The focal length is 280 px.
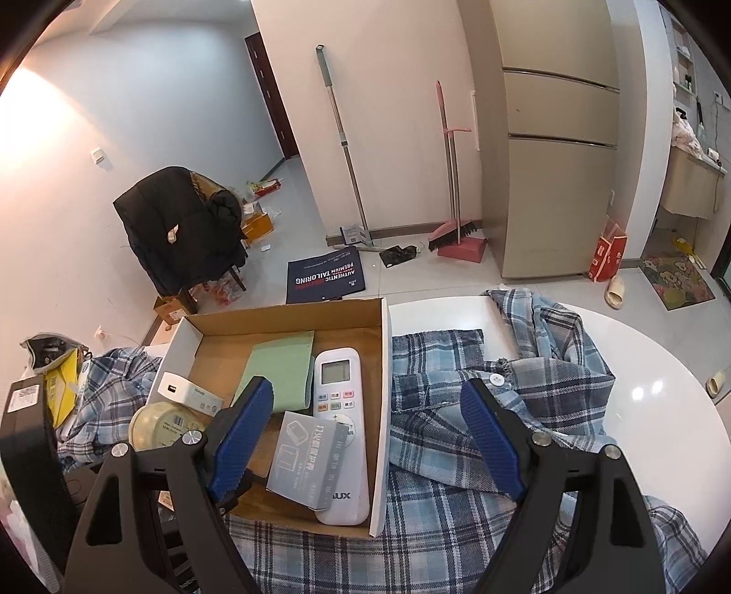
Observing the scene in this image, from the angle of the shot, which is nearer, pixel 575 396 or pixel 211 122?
pixel 575 396

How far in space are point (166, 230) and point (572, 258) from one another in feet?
6.492

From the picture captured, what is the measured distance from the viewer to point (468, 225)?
138.5 centimetres

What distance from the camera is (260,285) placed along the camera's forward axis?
1639 mm

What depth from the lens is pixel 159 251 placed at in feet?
3.722

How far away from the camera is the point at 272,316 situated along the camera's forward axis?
10.40 inches

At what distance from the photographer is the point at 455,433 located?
173mm

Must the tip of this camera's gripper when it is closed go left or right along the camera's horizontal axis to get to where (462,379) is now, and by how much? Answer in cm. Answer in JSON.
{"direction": "right", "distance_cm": 7.4}

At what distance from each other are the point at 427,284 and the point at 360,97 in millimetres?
988

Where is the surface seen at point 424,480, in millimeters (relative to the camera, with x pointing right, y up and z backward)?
(43, -126, -171)

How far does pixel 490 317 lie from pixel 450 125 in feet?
4.202

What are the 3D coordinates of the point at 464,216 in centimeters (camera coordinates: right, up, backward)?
(57.3, 50.6, -148.3)

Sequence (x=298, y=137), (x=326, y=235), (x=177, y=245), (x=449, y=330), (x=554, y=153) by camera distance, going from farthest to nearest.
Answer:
1. (x=326, y=235)
2. (x=298, y=137)
3. (x=177, y=245)
4. (x=554, y=153)
5. (x=449, y=330)

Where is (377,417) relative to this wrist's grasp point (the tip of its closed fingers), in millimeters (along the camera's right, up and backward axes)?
(9, -51, -78)

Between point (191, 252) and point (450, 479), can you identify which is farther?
point (191, 252)

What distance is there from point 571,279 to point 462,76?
44.59 inches

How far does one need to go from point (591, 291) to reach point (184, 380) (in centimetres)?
154.8

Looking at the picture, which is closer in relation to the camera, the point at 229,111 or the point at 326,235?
the point at 326,235

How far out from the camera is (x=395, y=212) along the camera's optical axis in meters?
1.539

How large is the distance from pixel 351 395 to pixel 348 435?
1.26 inches

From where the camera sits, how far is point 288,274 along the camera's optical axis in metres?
1.628

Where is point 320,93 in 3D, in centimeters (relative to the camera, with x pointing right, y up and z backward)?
(-21.1, 102.9, -107.4)

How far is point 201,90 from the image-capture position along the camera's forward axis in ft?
6.114

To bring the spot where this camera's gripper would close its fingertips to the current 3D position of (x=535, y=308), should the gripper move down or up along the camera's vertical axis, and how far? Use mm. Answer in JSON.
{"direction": "up", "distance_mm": 33}

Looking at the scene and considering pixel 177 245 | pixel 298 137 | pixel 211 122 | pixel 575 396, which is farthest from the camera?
pixel 211 122

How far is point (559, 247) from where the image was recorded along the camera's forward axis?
1039 mm

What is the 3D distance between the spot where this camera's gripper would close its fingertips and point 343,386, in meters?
0.092
